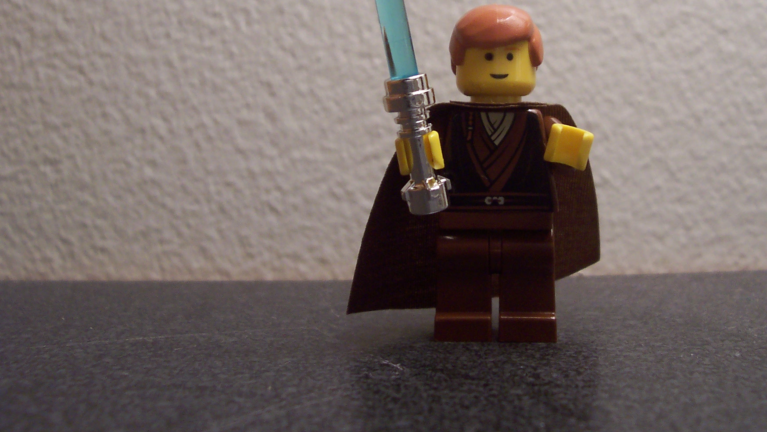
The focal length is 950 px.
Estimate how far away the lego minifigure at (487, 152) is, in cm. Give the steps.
Endpoints: (479, 6), (477, 341)
True size ≈ 4.3 cm
Size in pixels = sqrt((479 - 477)^2 + (341 - 6)^2) = 335 px
Distance from the camera = focal length * true size / size in pixels = 950 * 4.3 / 335 = 12.2 cm
